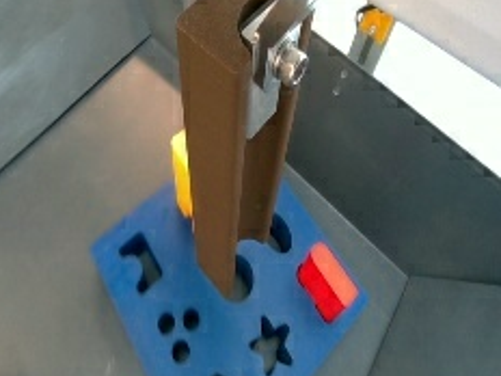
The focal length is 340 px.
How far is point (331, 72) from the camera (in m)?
0.408
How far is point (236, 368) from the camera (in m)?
0.343
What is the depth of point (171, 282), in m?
0.375
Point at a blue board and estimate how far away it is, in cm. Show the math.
Pixel: (197, 346)
Edges: (140, 361), (324, 236)
Span in the image = sqrt((324 - 140)^2 + (361 - 236)^2) = 222 px
Actual span: about 23.2 cm
Depth = focal length * actual span / span in the image = 340 * 23.2 / 222 = 35.5 cm
